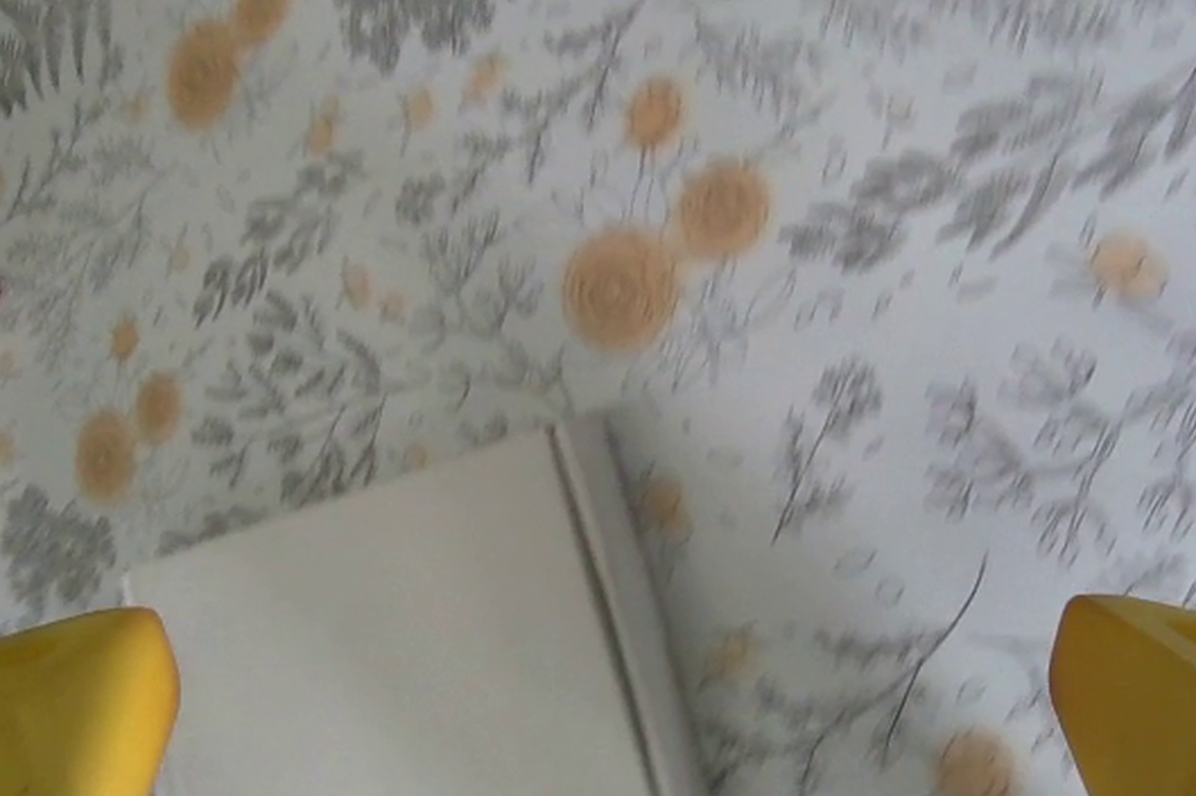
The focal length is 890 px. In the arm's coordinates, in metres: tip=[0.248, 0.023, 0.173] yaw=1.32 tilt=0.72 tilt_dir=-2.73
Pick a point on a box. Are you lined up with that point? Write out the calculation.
Box: at (423, 661)
Where the gripper would land, going straight down: (894, 498)
Gap right in the picture ≈ -0.135 m
Gap up in the picture ≈ -0.050 m
Picture right, in the arm's axes = (cos(yaw), sin(yaw)) = (cos(1.32), sin(1.32)) = (0.248, 0.969)
Picture up, in the arm's axes = (-sin(yaw), cos(yaw)) = (-0.969, 0.248)
Move = gap right × picture right + gap up × picture up = -0.135 × (0.248, 0.969) + (-0.050) × (-0.969, 0.248) = (0.015, -0.143) m
Target = tip + move = (0.248, 0.023) + (0.015, -0.143) = (0.263, -0.120) m
Length of the move = √(0.015² + (-0.143)²) = 0.144 m
Lined up (within 0.02 m)? 0.144 ≥ 0.02, so no
